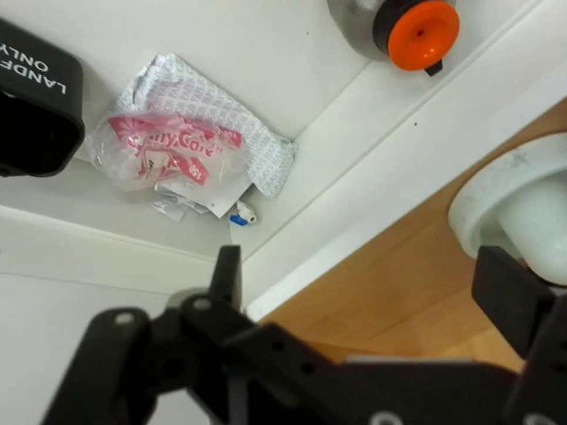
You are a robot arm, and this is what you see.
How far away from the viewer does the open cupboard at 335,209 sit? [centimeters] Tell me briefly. About 75.5 centimetres from the camera.
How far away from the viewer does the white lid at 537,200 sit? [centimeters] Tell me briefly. About 24.8 centimetres from the camera.
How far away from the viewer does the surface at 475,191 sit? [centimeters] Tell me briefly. About 25.6 centimetres from the camera.
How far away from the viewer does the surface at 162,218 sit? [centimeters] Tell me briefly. About 84.9 centimetres from the camera.
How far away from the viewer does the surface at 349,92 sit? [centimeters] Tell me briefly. About 79.5 centimetres from the camera.
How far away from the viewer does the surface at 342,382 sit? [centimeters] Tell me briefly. About 7.9 centimetres from the camera.
